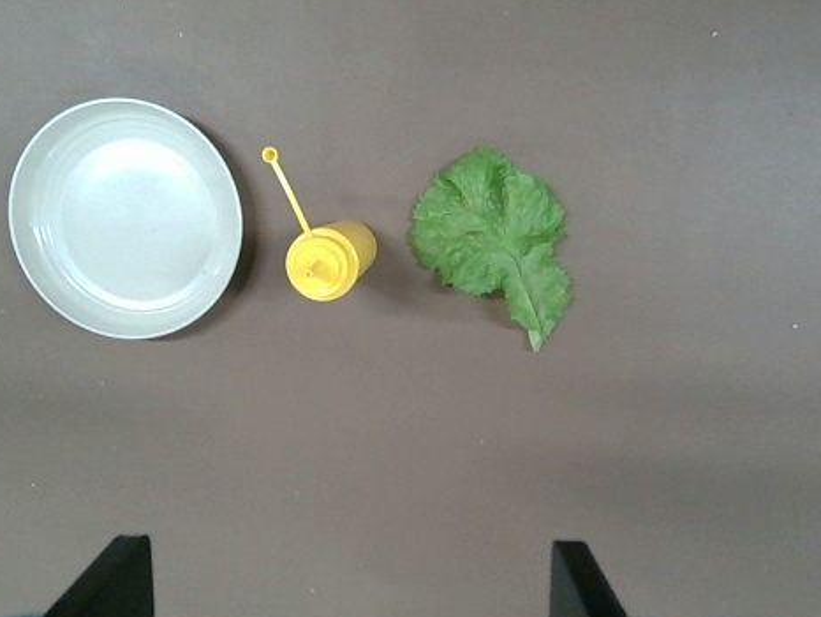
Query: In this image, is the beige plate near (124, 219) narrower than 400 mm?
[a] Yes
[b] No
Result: [a] Yes
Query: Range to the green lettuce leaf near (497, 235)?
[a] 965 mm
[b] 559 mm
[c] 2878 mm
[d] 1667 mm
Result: [b] 559 mm
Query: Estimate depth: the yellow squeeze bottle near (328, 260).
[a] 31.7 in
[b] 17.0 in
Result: [b] 17.0 in
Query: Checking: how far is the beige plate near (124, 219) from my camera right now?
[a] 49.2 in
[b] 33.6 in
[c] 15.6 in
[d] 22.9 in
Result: [d] 22.9 in
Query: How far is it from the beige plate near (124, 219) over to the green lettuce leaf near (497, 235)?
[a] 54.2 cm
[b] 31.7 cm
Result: [b] 31.7 cm
